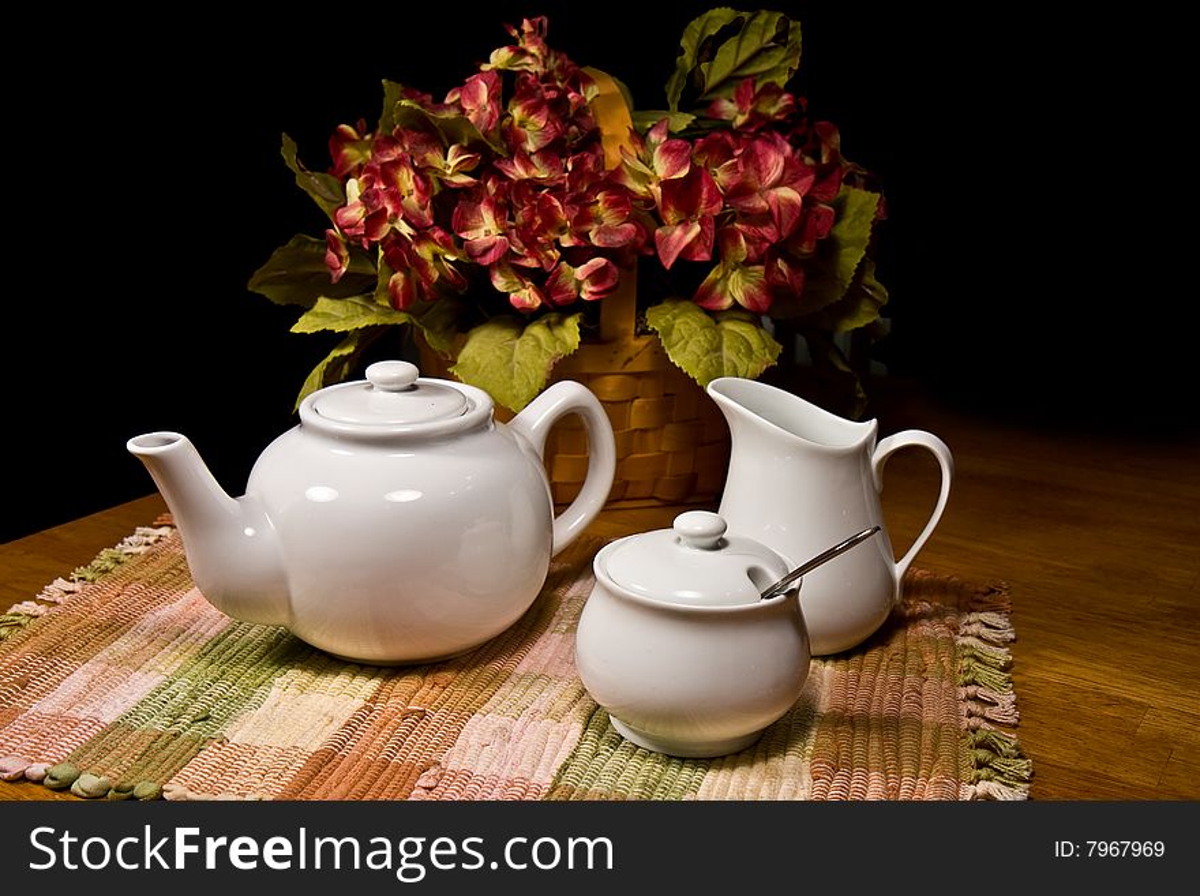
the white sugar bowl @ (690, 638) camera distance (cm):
87.3
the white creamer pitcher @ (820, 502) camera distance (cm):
99.0
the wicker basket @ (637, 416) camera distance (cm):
116.0
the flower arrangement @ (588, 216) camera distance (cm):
110.1
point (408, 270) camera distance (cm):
111.7
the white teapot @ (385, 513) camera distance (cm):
93.5
